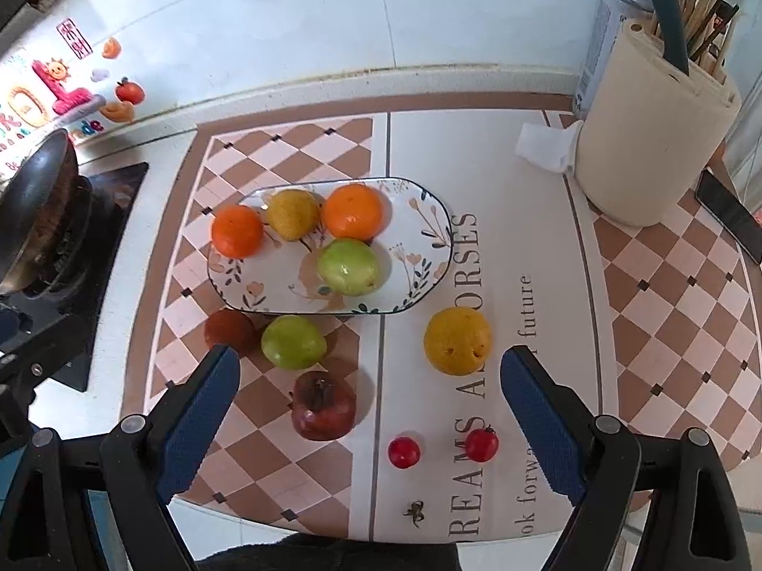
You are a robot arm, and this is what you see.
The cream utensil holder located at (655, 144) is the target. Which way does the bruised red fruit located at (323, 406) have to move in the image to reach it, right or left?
right
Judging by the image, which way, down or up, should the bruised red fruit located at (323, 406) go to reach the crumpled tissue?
up
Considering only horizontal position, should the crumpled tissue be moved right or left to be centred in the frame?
left
